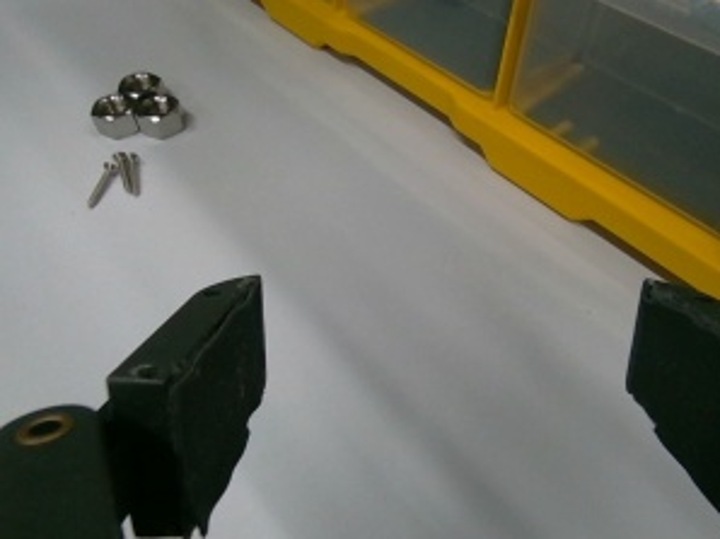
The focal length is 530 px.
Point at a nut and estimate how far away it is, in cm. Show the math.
Location: (160, 112)
Endpoints: (138, 124), (180, 110)
Span in the image = √((180 − 138)² + (124 − 110)²) = 44 px
True span ≈ 2.1 cm
Depth = focal length × true span ÷ span in the image = 530 × 2.1 ÷ 44 = 25.3 cm
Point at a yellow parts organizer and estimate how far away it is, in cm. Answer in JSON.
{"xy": [684, 105], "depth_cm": 18.8}
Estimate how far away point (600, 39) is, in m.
0.198
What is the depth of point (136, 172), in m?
0.252
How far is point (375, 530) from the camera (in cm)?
15.8
